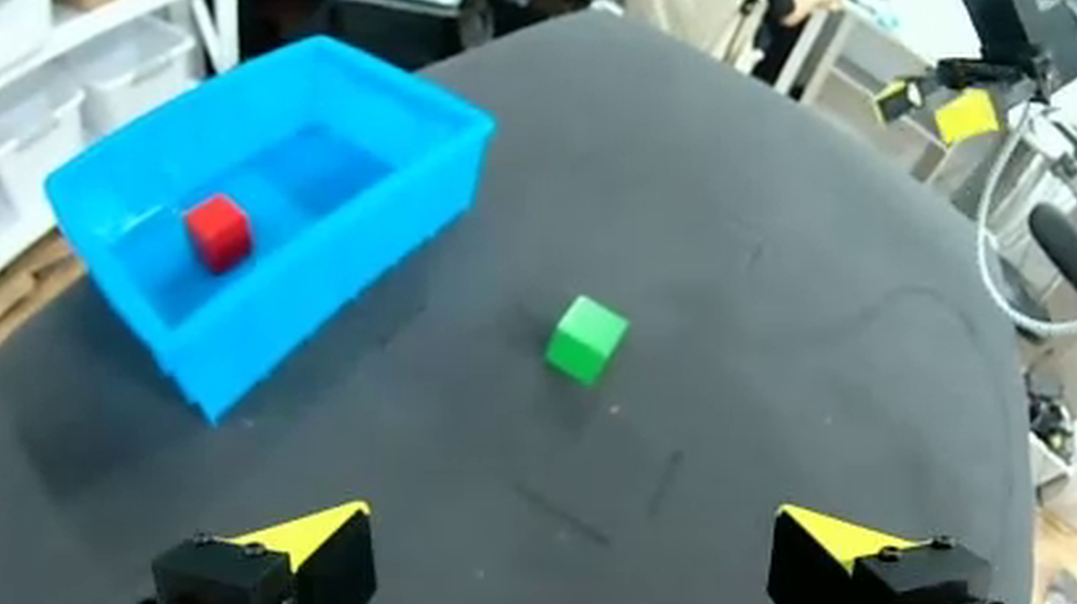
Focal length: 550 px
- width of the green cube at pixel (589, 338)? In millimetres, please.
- 33 mm.
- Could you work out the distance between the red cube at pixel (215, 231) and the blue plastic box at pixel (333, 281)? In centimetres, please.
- 7.8 cm.
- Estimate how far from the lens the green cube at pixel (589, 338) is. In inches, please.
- 11.2 in.
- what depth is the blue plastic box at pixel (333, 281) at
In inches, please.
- 10.2 in.
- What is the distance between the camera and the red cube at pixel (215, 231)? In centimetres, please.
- 25.2 cm.
